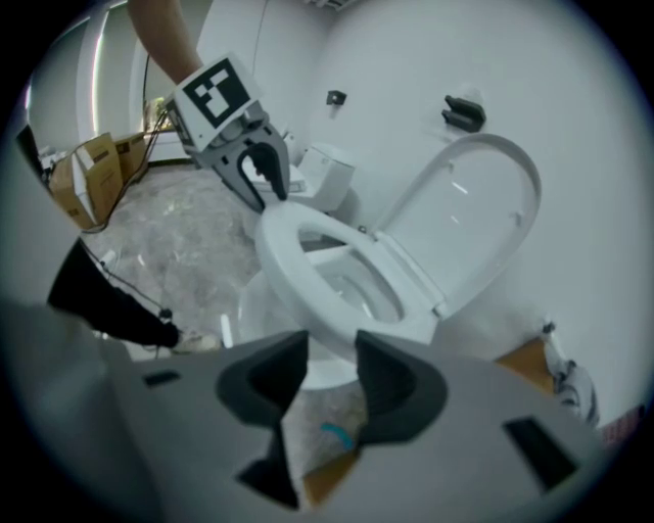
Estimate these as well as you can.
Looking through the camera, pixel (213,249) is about 814 millimetres away.
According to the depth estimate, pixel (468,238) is 356 millimetres from the camera.
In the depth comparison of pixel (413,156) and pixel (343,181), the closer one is pixel (413,156).
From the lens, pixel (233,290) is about 700 millimetres away.
